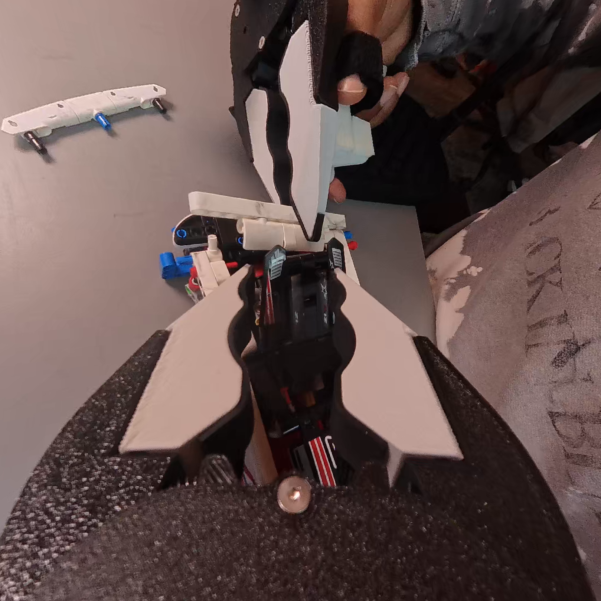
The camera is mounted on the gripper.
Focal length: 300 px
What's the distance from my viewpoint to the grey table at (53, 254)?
16.0 cm
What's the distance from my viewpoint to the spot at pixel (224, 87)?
24.2 cm
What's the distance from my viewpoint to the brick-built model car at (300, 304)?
15.3 cm
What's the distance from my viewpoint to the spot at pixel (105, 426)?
6.5 cm
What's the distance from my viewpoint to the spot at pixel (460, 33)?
23.8 cm
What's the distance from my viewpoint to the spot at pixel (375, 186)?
26.6 cm
